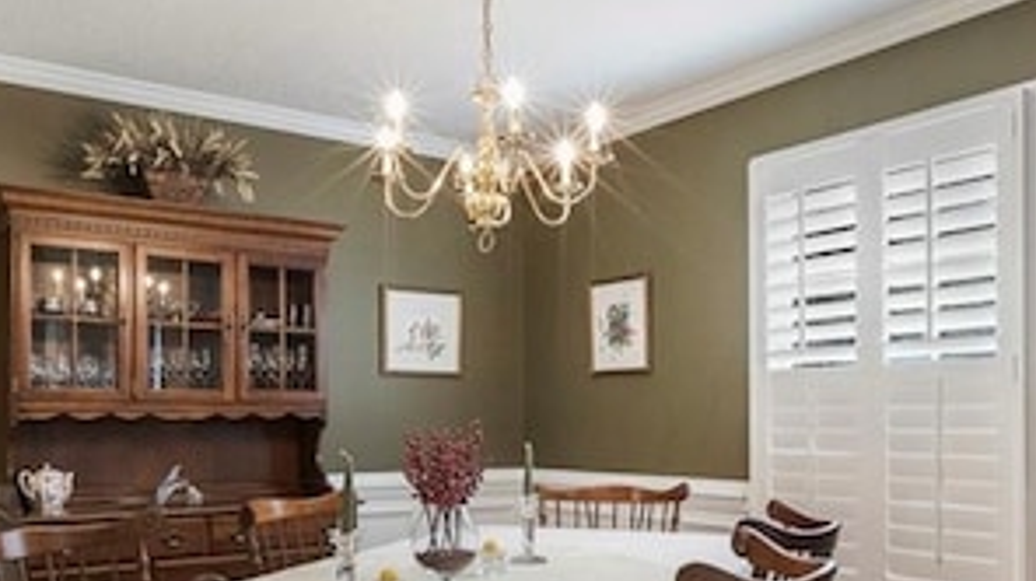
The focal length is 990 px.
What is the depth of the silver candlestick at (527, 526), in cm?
283.4
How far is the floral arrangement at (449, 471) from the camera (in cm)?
232.4
